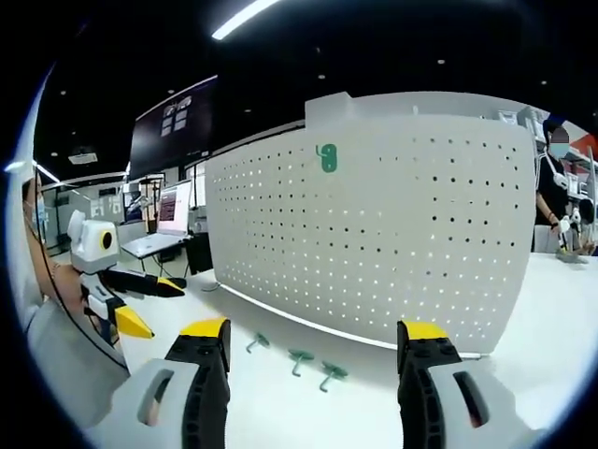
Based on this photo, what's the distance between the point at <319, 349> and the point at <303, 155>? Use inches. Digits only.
13.2
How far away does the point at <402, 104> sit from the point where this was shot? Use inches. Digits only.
84.8
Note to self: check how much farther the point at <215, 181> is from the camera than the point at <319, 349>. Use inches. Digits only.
6.7
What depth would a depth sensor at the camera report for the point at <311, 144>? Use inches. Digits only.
12.0
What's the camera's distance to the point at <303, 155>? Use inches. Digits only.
12.4
